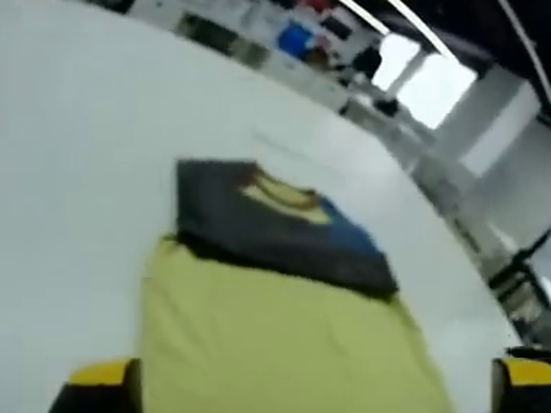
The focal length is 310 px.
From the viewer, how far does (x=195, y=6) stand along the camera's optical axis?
197.4 centimetres

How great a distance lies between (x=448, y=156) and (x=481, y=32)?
2138mm

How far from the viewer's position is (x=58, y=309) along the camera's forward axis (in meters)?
0.175

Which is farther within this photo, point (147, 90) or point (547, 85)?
point (547, 85)

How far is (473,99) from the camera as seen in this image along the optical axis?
378.4 centimetres

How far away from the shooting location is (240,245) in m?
0.317

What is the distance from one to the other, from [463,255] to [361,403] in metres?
0.751

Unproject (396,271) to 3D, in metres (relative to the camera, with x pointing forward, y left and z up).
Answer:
(0.493, -0.206, -0.110)

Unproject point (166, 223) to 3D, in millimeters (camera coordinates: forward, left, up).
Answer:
(302, 112, -15)

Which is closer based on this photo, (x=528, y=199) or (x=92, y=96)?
(x=92, y=96)

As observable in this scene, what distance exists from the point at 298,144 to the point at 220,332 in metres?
0.534

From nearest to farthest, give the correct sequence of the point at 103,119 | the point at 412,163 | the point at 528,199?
the point at 103,119 → the point at 412,163 → the point at 528,199

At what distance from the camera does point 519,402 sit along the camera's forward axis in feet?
0.172

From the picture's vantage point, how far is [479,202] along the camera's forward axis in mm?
4538

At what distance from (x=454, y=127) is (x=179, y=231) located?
4807 millimetres

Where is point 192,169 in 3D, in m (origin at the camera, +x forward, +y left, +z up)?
(0.386, 0.107, 0.048)

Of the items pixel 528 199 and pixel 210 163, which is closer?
pixel 210 163

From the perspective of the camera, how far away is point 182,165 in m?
0.385

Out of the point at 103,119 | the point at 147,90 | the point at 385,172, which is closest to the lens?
the point at 103,119

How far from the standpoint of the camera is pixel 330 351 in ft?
0.921

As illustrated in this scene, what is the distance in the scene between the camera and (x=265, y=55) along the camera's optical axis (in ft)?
7.724

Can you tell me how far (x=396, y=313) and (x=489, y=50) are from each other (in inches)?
210.25

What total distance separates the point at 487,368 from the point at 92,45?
1037 millimetres
